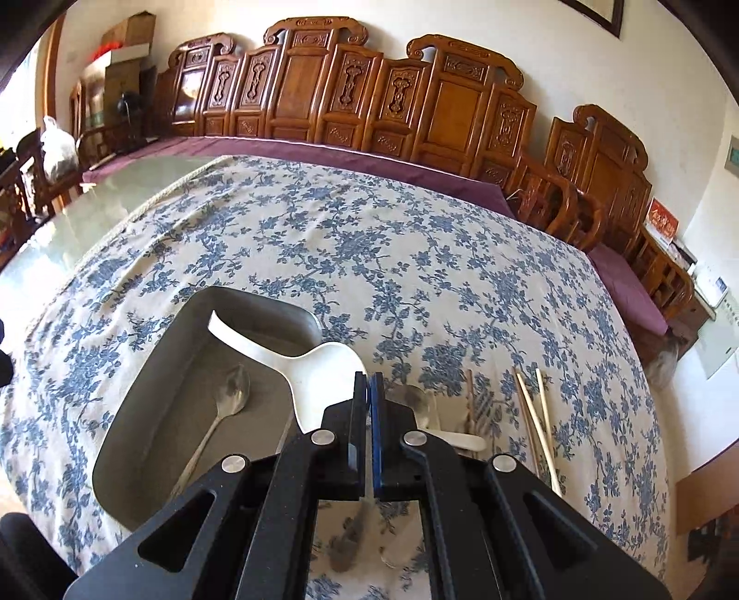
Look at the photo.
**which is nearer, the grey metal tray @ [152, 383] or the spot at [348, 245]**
grey metal tray @ [152, 383]

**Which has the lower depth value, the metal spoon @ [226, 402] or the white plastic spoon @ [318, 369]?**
white plastic spoon

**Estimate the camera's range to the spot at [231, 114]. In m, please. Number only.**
1.070

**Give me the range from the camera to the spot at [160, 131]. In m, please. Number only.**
1.119

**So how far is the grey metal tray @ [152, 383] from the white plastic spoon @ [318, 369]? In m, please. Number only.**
0.141

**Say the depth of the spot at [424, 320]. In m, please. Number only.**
0.315

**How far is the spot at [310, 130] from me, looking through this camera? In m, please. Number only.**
1.091

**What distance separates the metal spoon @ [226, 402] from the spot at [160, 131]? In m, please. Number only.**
1.880

